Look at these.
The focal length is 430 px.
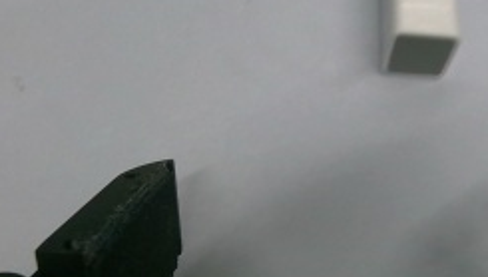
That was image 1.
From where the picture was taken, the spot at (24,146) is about 138 millimetres away.
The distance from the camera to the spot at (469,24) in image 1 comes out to 143 millimetres.
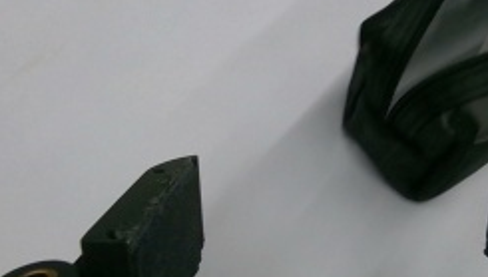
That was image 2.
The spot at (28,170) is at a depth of 210 millimetres.
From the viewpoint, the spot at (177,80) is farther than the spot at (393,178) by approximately 53 millimetres.
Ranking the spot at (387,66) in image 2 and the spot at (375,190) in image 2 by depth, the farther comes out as the spot at (375,190) in image 2.
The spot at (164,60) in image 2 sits 242 millimetres from the camera.
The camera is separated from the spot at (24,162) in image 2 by 213 millimetres.
